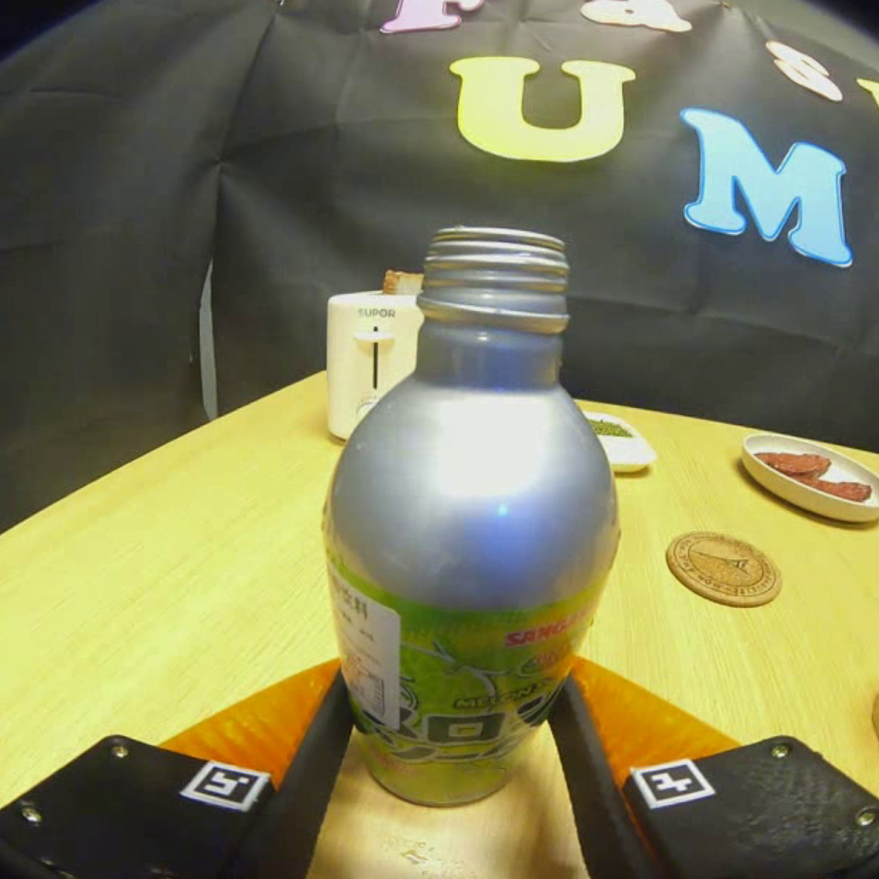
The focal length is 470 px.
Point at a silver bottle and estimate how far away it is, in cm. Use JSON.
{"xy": [468, 518], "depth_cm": 7.6}
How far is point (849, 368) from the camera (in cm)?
60.9
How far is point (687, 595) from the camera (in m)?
0.260
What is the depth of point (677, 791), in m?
0.062
